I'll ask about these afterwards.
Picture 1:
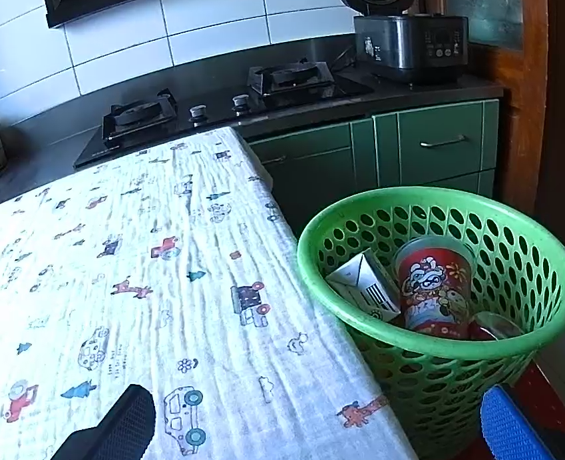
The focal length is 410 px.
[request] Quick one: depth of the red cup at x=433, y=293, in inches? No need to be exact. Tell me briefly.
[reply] The red cup at x=433, y=293 sits 14 in from the camera.
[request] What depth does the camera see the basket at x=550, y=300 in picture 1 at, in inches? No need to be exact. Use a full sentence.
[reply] The basket at x=550, y=300 in picture 1 is at a depth of 13 in.
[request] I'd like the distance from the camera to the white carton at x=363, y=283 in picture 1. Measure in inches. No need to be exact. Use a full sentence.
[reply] The white carton at x=363, y=283 in picture 1 sits 14 in from the camera.
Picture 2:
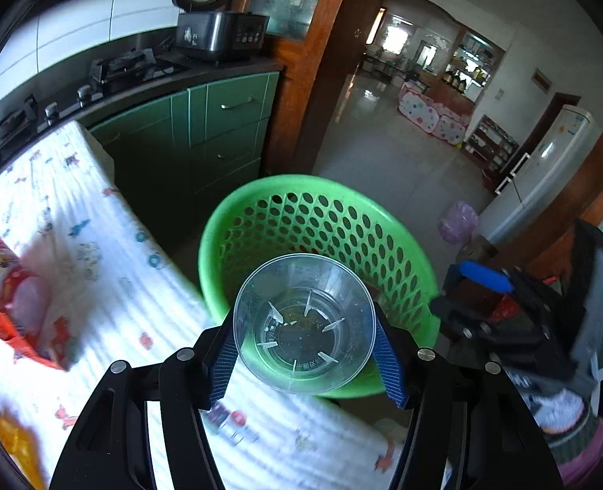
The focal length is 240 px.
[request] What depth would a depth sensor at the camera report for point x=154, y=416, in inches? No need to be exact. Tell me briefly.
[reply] The range from the camera to point x=154, y=416 is 5 in.
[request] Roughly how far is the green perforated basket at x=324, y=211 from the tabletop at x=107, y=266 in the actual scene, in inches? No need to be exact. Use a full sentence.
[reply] The estimated distance from the tabletop at x=107, y=266 to the green perforated basket at x=324, y=211 is 11 in.
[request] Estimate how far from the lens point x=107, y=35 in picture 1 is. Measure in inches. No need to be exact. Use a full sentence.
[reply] The estimated depth of point x=107, y=35 in picture 1 from the camera is 45 in.
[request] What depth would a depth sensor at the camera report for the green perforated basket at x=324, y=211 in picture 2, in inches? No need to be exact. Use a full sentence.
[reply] The image puts the green perforated basket at x=324, y=211 in picture 2 at a depth of 14 in.
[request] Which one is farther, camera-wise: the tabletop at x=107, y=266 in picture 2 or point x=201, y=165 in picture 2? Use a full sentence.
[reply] Of the tabletop at x=107, y=266 in picture 2 and point x=201, y=165 in picture 2, the one sitting further away is point x=201, y=165 in picture 2.
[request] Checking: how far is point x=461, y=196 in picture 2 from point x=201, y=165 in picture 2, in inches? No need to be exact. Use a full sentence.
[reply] Point x=461, y=196 in picture 2 and point x=201, y=165 in picture 2 are 95 in apart.
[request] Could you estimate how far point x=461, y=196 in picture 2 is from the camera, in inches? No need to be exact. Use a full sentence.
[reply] The camera sees point x=461, y=196 in picture 2 at a depth of 83 in.
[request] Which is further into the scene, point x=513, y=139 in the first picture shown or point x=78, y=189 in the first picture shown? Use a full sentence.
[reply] Of point x=513, y=139 in the first picture shown and point x=78, y=189 in the first picture shown, the one sitting further away is point x=513, y=139 in the first picture shown.
